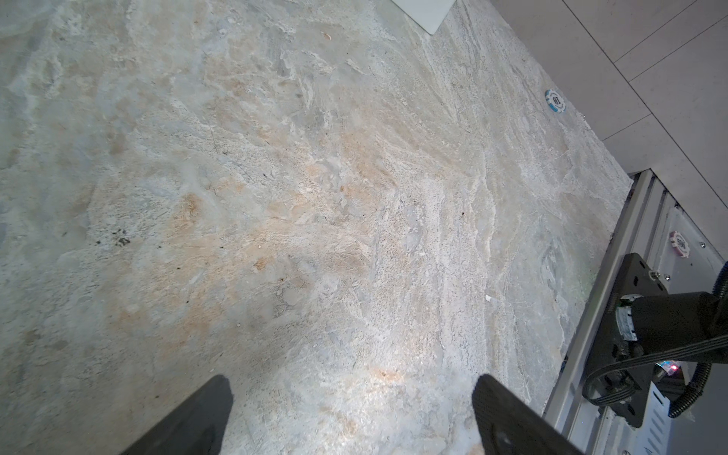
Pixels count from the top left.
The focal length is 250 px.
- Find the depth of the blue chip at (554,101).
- Approximately 16.0 inches.
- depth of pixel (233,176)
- Approximately 7.6 inches.
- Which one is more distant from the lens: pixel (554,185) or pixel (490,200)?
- Pixel (554,185).
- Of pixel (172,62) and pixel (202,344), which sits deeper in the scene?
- Pixel (172,62).
